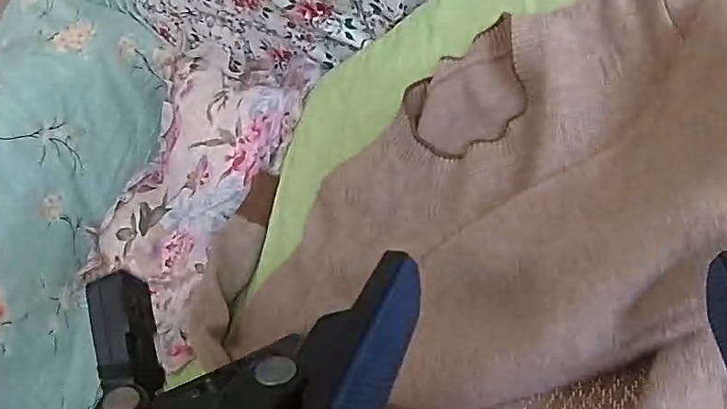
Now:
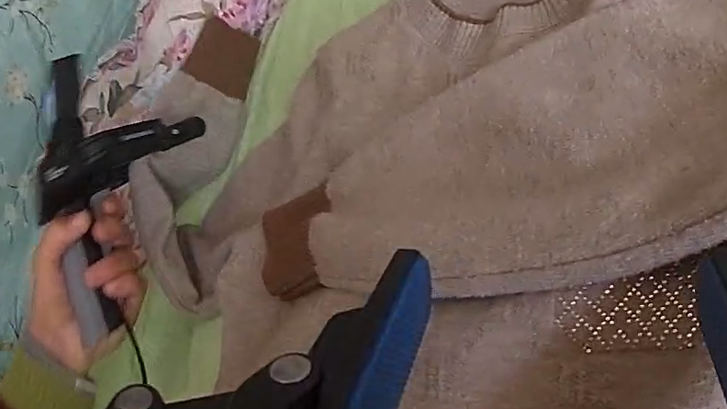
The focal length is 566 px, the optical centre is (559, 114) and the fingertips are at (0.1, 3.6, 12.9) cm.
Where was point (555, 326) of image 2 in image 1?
out of view
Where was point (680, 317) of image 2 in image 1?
out of view
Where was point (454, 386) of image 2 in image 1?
out of view
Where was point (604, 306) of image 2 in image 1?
out of view
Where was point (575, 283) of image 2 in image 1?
[526, 394]
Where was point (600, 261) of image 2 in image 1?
[545, 374]
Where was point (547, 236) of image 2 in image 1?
[506, 355]
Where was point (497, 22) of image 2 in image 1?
[468, 157]
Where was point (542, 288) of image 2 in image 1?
[502, 399]
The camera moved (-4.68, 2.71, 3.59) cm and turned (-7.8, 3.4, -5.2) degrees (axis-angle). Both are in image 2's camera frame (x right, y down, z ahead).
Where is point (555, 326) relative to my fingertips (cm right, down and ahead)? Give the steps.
Match in image 1: out of view, so can't triangulate
Depth by eye ~ 21.0 cm
Right of the camera ~ -0.1 cm
Down from the camera ~ 8.3 cm
From the fingertips = (right, down, depth) - fingertips = (-0.1, 8.3, 21.0) - (0.1, 3.6, 12.9) = (-0.2, 4.7, 8.1) cm
Between the fingers? no
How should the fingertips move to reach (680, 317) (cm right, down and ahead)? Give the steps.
Match in image 1: out of view, so can't triangulate
Depth by eye ~ 18.6 cm
Right of the camera ~ 4.3 cm
Down from the camera ~ 7.1 cm
From the fingertips = (right, down, depth) - fingertips = (4.3, 7.1, 18.6) - (0.1, 3.6, 12.9) = (4.2, 3.5, 5.7) cm
Between the fingers? no
